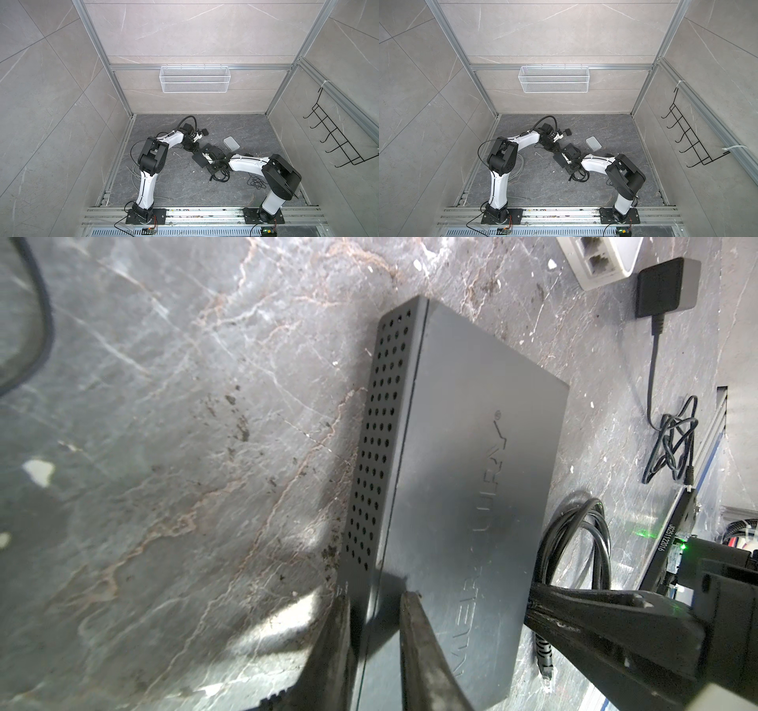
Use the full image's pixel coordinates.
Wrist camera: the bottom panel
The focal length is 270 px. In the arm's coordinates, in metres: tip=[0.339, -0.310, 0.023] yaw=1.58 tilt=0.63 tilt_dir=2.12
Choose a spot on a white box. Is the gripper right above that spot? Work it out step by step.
White box: at (594, 257)
Where the gripper would land: (375, 615)
Gap right in the image ≈ 0.159 m
Gap up in the image ≈ 0.152 m
Image right, in the arm's axes = (cos(yaw), sin(yaw)) = (cos(1.58), sin(1.58)) = (-0.009, 1.000)
Image up, in the arm's axes = (-sin(yaw), cos(yaw)) = (-1.000, -0.009)
Move = gap right × image right + gap up × image up = 0.159 × (-0.009, 1.000) + 0.152 × (-1.000, -0.009) = (-0.153, 0.158) m
Target = tip + move = (0.339, -0.310) + (-0.153, 0.158) = (0.186, -0.152) m
Length of the move = √((-0.153)² + 0.158²) = 0.220 m
Lined up (within 0.02 m)? 0.220 ≥ 0.02, so no
